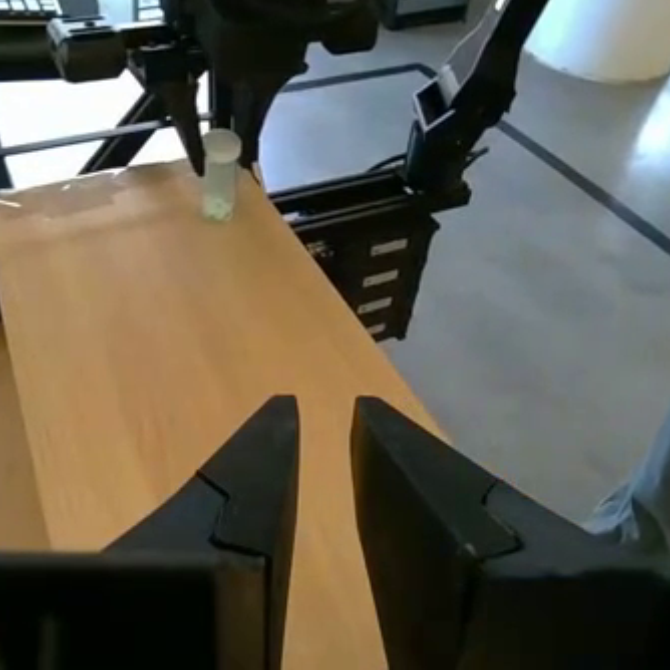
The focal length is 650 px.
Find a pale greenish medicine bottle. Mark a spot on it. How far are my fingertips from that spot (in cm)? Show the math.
Where the fingertips would meet: pixel (328, 428), depth ≈ 11.0 cm
Pale greenish medicine bottle: pixel (219, 175), depth ≈ 42.6 cm
Ahead = object depth - fingertip depth = 42.6 - 11.0 = 31.6 cm
Right of the fingertips ≈ -4.2 cm
Down from the fingertips ≈ -11.1 cm
Distance = √(ahead² + right² + down²) = √(31.6² + (-4.2)² + (-11.1)²) = 33.8 cm
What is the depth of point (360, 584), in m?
0.281
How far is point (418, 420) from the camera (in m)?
0.344
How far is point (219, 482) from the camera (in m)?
0.073
